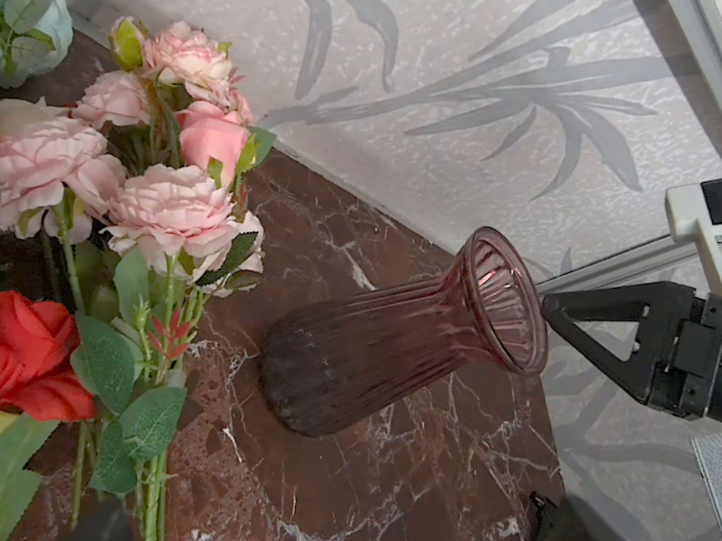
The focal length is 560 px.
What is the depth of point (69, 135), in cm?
31.3
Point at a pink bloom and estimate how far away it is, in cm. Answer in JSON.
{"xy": [112, 100], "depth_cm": 35.3}
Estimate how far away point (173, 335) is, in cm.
32.5
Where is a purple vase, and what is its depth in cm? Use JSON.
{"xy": [346, 354], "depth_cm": 42.0}
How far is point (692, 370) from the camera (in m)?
0.31
